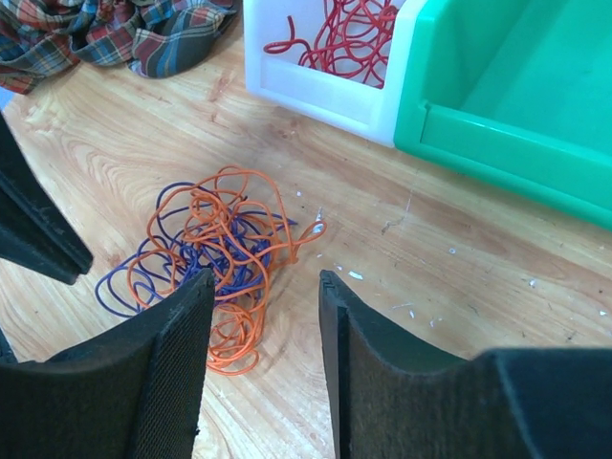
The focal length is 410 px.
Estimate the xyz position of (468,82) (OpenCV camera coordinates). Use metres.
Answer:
(0.093, -0.084, 0.239)

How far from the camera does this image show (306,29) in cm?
28.8

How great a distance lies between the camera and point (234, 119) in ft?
1.073

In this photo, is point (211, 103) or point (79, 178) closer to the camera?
point (211, 103)

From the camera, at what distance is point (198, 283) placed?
0.410 ft

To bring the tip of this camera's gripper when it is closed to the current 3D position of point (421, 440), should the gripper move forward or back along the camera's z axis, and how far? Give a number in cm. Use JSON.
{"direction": "back", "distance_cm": 9.6}

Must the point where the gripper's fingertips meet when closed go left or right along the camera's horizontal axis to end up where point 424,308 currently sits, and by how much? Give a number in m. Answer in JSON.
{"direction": "right", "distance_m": 0.076}

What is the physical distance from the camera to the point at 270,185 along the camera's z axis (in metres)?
0.289

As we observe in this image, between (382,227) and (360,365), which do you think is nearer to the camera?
(360,365)

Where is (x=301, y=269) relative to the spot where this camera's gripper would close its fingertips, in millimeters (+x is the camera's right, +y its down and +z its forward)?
(11, 6, 107)

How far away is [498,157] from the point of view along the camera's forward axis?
0.636 feet

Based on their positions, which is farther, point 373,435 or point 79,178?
point 79,178

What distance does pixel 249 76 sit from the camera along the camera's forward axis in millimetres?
279

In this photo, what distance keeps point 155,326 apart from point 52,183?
385 mm

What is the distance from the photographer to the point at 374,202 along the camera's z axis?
0.828 ft

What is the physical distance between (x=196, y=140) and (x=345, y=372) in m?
0.285

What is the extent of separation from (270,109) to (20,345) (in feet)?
0.933

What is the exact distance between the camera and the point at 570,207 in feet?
0.596

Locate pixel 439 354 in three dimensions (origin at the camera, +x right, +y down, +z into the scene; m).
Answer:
(0.025, 0.023, 0.077)

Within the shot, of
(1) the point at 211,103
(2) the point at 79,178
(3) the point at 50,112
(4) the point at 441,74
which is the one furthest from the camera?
(3) the point at 50,112

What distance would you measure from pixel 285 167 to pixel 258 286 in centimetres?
8.9

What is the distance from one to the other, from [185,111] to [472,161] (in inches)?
9.92

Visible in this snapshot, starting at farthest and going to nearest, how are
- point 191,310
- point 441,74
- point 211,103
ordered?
point 211,103, point 441,74, point 191,310

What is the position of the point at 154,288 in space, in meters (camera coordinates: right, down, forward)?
(-0.111, 0.043, 0.295)

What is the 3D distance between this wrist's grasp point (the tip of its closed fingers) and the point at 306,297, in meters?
0.101

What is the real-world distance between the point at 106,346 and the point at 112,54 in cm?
41.3

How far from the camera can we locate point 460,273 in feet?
0.717
